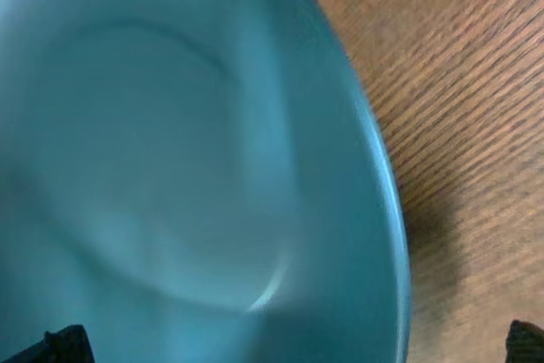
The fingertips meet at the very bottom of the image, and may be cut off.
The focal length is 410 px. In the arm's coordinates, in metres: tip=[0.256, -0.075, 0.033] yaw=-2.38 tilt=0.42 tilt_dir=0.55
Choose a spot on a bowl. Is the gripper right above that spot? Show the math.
Bowl: pixel (142, 195)
Where the gripper would land: (342, 265)
Offset right in the picture ≈ -0.077 m
Offset up in the picture ≈ 0.012 m
Picture right, in the arm's axes = (cos(yaw), sin(yaw)) = (cos(-2.38), sin(-2.38)) = (-0.724, -0.690)
Picture up, in the arm's axes = (-sin(yaw), cos(yaw)) = (0.690, -0.724)
Move = offset right × picture right + offset up × picture up = -0.077 × (-0.724, -0.690) + 0.012 × (0.690, -0.724) = (0.064, 0.044) m
New position = tip + move = (0.256, -0.075) + (0.064, 0.044) = (0.320, -0.031) m
Length of the move = √(0.064² + 0.044²) = 0.078 m
Lined up (within 0.02 m)? 0.078 ≥ 0.02, so no
